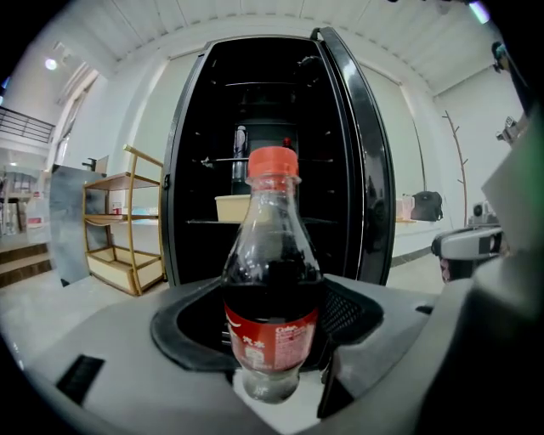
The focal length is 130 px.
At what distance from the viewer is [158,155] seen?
897mm

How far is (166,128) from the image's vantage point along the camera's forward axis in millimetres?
885

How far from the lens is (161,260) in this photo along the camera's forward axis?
740 mm

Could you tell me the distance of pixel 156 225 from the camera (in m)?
0.75
